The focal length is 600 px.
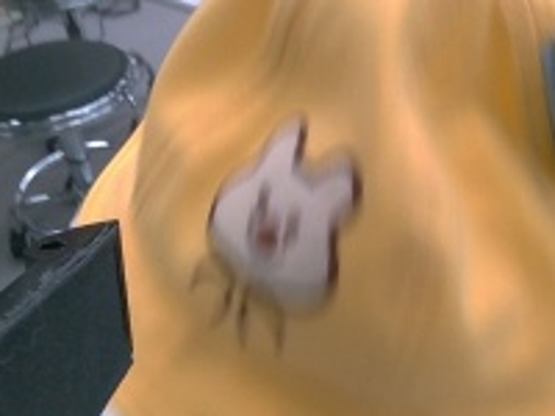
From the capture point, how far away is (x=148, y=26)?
246.6 cm

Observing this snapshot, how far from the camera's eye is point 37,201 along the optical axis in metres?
1.48

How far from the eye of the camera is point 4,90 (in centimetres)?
118.0

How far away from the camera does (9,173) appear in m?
1.70

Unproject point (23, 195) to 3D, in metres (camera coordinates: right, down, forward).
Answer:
(-0.595, -0.029, 1.461)

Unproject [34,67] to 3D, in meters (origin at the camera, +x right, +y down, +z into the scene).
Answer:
(-0.484, -0.281, 1.248)

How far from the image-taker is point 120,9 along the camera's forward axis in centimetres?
262.2

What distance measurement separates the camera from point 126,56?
1.26 meters

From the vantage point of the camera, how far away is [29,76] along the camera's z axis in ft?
4.00

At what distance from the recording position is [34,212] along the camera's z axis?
1461 mm

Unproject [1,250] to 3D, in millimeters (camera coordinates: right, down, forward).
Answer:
(-645, 102, 1457)

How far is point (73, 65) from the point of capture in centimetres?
124.3
